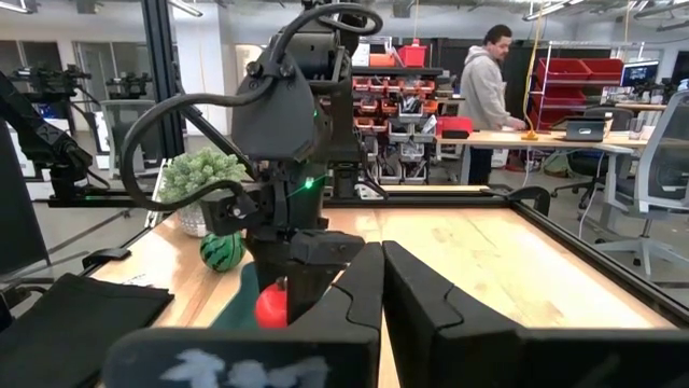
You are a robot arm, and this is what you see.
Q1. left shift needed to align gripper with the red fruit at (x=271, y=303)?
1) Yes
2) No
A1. 1

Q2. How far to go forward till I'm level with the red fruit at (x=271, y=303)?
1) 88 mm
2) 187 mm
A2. 2

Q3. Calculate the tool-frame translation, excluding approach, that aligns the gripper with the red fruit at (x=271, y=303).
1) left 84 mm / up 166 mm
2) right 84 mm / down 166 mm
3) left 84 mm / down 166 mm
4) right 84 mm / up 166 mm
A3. 3

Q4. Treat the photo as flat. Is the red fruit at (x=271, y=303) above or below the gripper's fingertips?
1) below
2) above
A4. 1

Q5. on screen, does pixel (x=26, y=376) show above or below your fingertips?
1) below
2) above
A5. 1

